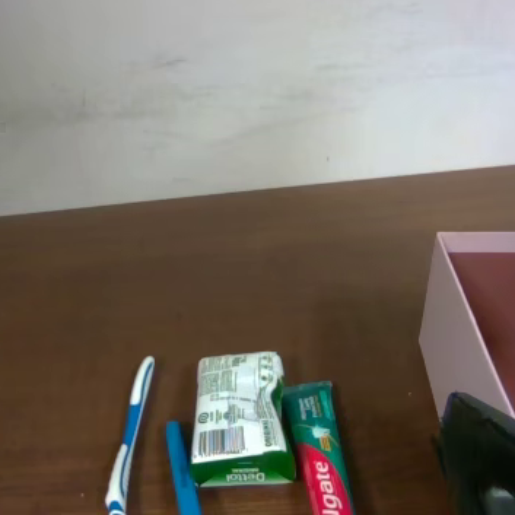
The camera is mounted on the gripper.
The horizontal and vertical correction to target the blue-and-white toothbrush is 52 millimeters to the left and 157 millimeters down.
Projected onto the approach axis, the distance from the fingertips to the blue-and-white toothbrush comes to 102 millimeters.
